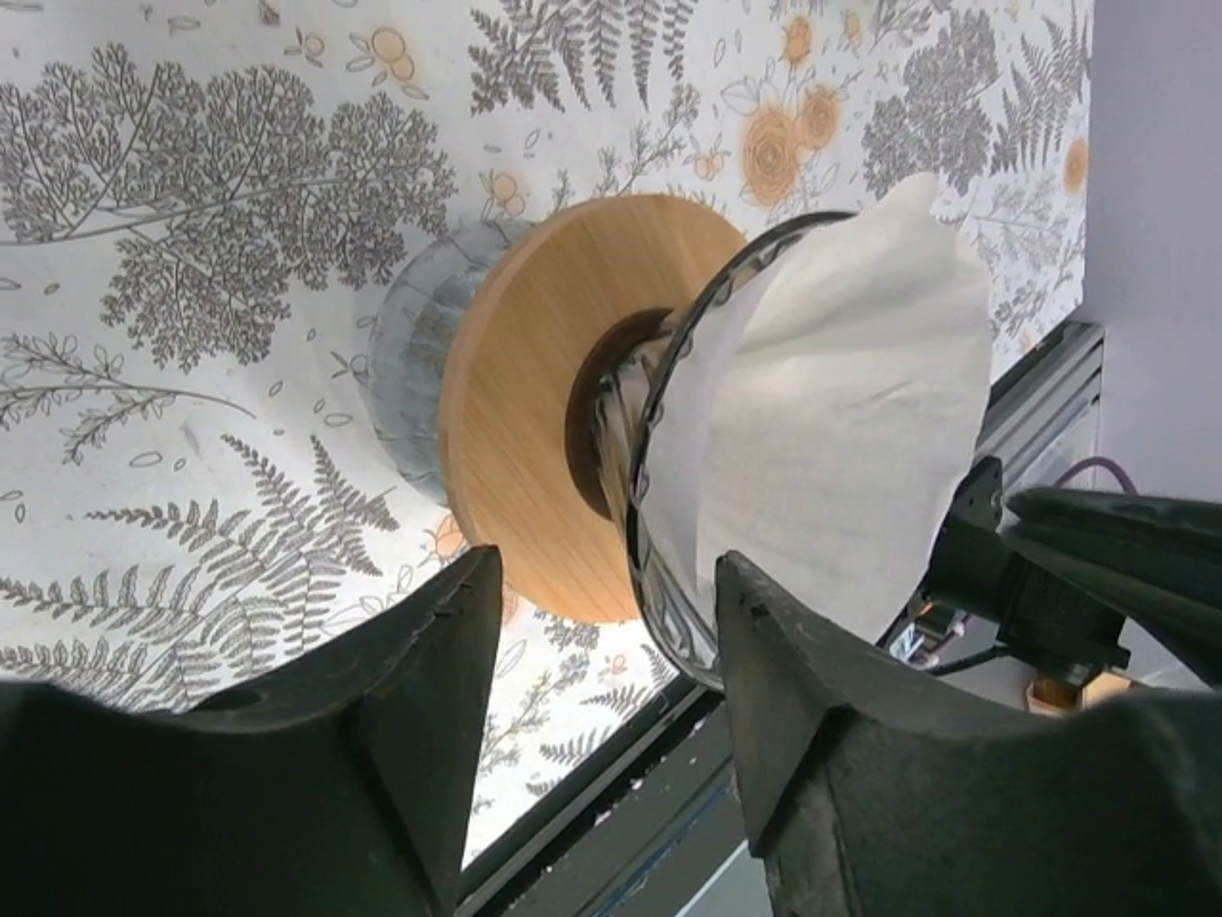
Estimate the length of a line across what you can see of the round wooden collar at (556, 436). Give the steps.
Real span ≈ 10.3 cm
Edge pixels: (514, 588), (624, 197)
Span in pixels = √((624 − 514)² + (588 − 197)²) = 406 px
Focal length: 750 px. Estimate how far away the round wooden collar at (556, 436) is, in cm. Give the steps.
Depth = focal length × real span / span in pixels = 750 × 10.3 / 406 = 19.0 cm
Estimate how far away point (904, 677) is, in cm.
8.2
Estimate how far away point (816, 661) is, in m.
0.086
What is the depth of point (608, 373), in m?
0.188
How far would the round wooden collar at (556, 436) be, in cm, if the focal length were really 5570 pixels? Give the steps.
Depth = focal length × real span / span in pixels = 5570 × 10.3 / 406 = 141.3 cm
